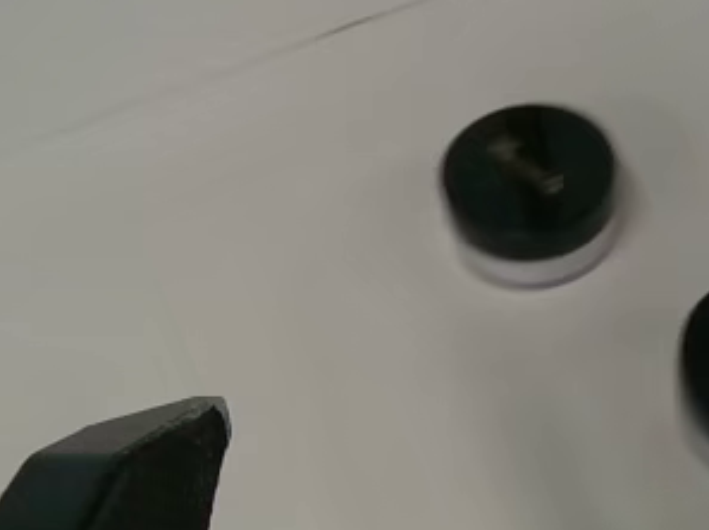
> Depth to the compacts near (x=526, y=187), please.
approx. 0.273m
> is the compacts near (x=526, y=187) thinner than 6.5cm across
yes
